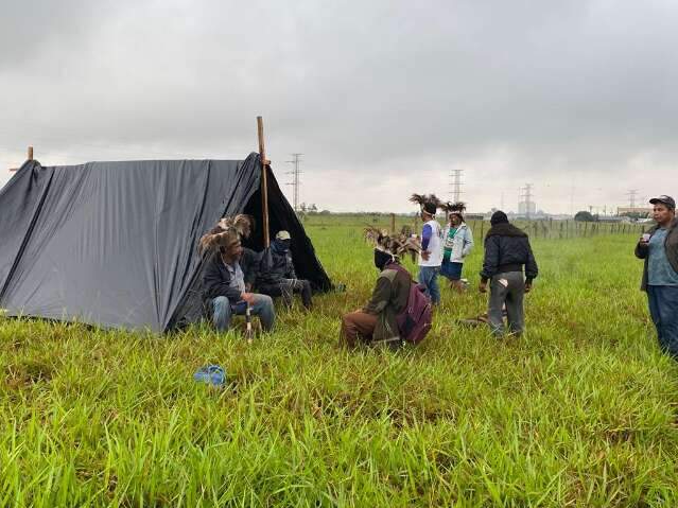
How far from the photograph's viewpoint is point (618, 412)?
300 cm

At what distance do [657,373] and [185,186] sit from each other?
505 centimetres

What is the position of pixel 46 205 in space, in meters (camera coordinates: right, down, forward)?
(-3.79, -0.63, 5.88)

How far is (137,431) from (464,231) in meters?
5.82

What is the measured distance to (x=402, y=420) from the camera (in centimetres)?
296

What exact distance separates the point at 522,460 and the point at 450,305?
424cm

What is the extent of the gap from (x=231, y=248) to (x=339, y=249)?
9.54m

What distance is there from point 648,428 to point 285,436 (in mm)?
2291

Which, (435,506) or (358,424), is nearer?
(435,506)

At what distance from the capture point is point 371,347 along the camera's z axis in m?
4.10

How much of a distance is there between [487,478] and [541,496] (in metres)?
0.24

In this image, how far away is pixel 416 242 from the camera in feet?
14.1

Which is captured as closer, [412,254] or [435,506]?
[435,506]

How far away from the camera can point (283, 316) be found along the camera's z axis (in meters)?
5.48

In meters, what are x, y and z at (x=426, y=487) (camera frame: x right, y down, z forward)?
(0.43, 1.15, 2.25)

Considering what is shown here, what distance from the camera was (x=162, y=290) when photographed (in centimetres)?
483

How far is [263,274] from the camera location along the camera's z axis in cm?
589

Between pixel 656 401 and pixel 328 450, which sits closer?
pixel 328 450

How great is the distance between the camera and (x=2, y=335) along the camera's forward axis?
161 inches

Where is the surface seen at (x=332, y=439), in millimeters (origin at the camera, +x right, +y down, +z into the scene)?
(-36, 1053, 2577)

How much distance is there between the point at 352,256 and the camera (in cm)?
1221

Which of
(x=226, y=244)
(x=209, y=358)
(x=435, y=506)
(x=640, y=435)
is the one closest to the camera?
(x=435, y=506)

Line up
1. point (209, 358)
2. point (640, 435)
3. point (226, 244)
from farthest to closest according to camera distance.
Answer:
point (226, 244) → point (209, 358) → point (640, 435)
